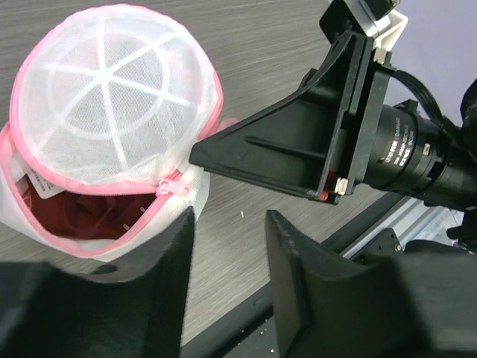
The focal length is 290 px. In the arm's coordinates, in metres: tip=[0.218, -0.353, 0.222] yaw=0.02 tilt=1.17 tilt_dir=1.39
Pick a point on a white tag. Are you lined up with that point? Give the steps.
White tag: at (45, 189)
Going straight down, the gripper lands at: (152, 237)
Error right in the picture ≈ -0.096 m
Error up in the picture ≈ 0.025 m
Picture right, in the arm's axes = (cos(yaw), sin(yaw)) = (cos(0.02), sin(0.02)) = (1.000, 0.020)
Picture up, in the arm's axes = (-sin(yaw), cos(yaw)) = (-0.020, 1.000)
Move = error right × picture right + error up × picture up = -0.096 × (1.000, 0.020) + 0.025 × (-0.020, 1.000) = (-0.097, 0.023) m
New position = tip + move = (0.218, -0.353) + (-0.097, 0.023) = (0.121, -0.330) m
Length of the move = √((-0.097)² + 0.023²) = 0.100 m
Lined up (within 0.02 m)? 0.100 ≥ 0.02, so no
